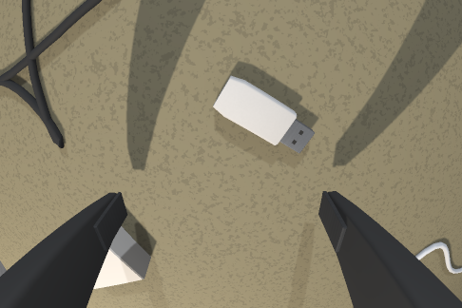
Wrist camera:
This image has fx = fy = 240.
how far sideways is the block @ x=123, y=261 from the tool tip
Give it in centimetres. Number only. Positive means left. 6.0
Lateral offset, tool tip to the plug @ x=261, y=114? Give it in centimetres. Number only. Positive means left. -1.8
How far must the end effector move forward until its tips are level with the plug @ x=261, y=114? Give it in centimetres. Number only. 0.8
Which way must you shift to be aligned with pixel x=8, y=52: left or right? left
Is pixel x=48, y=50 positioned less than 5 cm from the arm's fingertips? no
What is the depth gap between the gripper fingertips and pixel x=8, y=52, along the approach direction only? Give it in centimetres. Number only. 1.2
